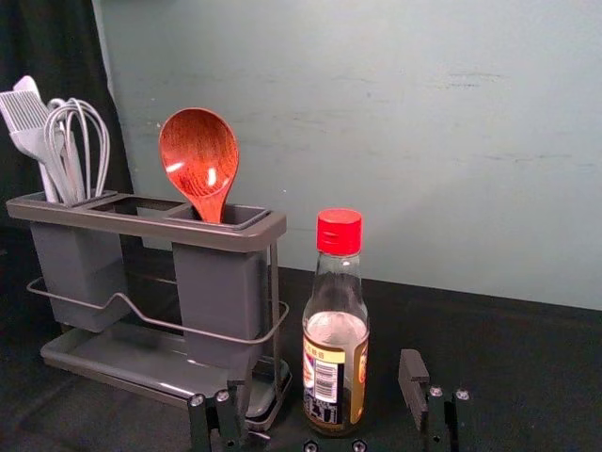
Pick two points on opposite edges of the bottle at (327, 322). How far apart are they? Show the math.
Actual span ≈ 4.4 cm
Edges: (303, 322), (368, 322)
Apparent span = 368 − 303 = 65 px
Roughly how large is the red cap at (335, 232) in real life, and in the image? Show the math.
Actual span ≈ 2.7 cm
Edges: (317, 232), (361, 232)
Apparent span = 361 − 317 = 44 px
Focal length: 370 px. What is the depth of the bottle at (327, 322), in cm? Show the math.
Depth = focal length × actual span / apparent span = 370 × 4.4 / 65 = 25.0 cm
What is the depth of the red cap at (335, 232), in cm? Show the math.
Depth = focal length × actual span / apparent span = 370 × 2.7 / 44 = 22.7 cm
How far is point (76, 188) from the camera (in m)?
0.315
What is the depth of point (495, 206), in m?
0.729
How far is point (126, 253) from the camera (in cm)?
61.6
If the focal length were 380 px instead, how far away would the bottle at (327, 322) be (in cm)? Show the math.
Depth = focal length × actual span / apparent span = 380 × 4.4 / 65 = 25.7 cm
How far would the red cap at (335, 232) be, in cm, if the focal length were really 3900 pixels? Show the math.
Depth = focal length × actual span / apparent span = 3900 × 2.7 / 44 = 239.3 cm
